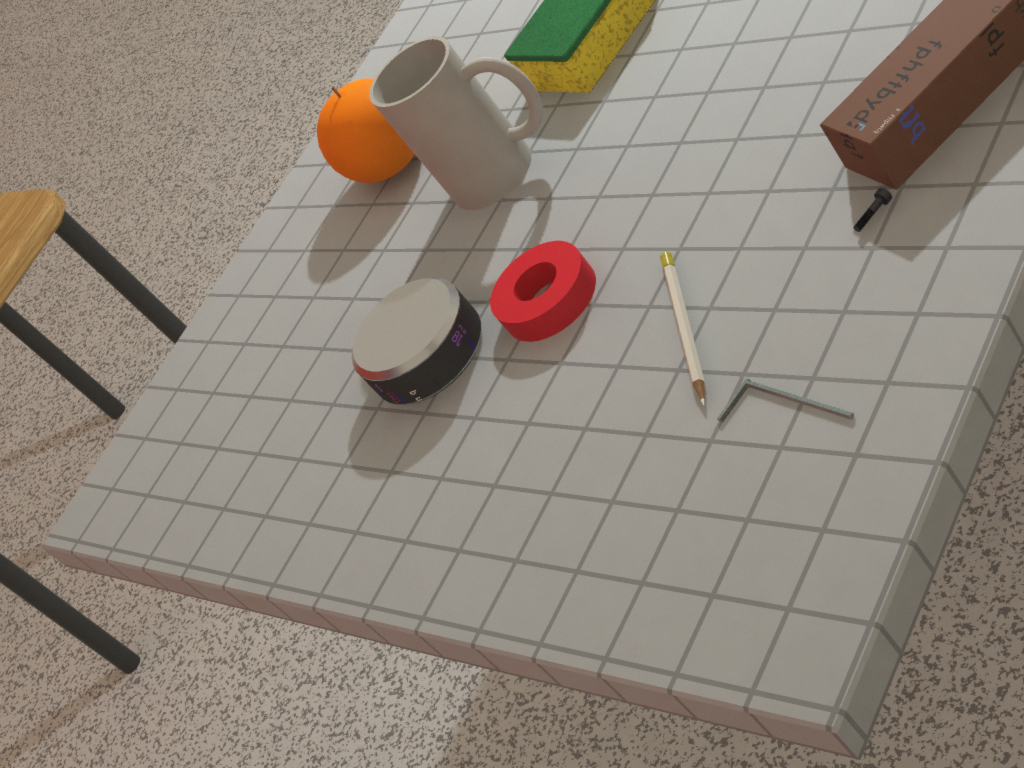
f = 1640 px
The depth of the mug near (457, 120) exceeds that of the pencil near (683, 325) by 6.3 inches.
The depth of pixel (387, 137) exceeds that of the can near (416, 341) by 6.7 inches.
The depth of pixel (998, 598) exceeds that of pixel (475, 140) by 13.0 inches.
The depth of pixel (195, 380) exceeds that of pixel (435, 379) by 7.5 inches.
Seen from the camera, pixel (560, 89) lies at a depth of 47.0 inches.
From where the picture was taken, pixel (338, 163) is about 48.3 inches away.
